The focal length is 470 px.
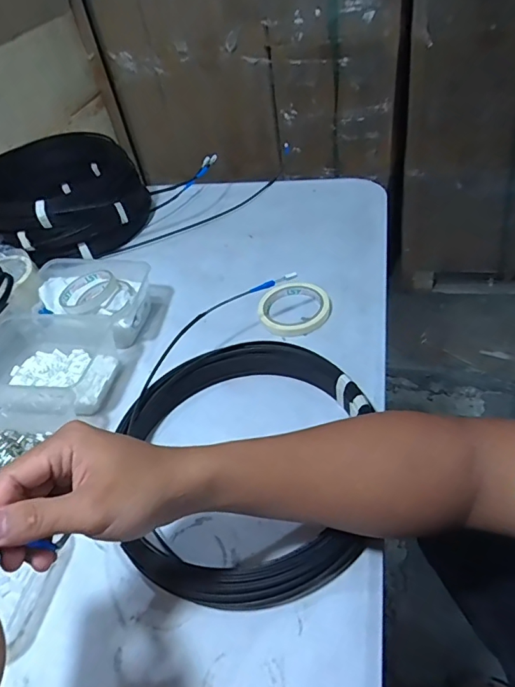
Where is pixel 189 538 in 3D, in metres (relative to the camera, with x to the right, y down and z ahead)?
(-0.065, 0.186, 0.446)

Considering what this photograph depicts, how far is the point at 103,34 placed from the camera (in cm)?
130.3

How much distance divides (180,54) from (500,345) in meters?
1.25

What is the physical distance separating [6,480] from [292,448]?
0.19 meters

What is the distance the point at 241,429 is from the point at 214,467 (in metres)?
0.23

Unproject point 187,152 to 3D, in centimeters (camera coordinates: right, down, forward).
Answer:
(-22.2, -60.8, 148.9)

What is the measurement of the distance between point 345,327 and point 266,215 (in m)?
0.29

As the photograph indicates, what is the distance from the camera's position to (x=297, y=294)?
0.67 meters

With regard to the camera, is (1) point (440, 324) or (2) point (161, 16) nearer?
(2) point (161, 16)

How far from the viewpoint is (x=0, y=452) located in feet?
1.77

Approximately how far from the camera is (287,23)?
3.903 feet

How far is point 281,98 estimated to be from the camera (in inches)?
51.77

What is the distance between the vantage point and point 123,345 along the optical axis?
2.136ft

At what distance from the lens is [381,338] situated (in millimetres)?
607

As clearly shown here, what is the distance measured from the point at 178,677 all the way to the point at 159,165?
147.9cm

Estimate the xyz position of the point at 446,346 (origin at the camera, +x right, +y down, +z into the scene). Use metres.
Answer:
(0.589, 0.009, 1.456)

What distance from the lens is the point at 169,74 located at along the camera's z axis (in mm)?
1337

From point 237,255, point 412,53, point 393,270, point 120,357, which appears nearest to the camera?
point 120,357

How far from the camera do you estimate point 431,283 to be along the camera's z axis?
163.8cm

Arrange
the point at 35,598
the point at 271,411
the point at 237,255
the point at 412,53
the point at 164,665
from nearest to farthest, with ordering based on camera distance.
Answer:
the point at 164,665 < the point at 35,598 < the point at 271,411 < the point at 237,255 < the point at 412,53

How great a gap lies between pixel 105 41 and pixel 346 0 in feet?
2.20

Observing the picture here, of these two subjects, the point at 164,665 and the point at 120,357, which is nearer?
the point at 164,665

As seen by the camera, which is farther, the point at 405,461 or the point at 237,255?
the point at 237,255
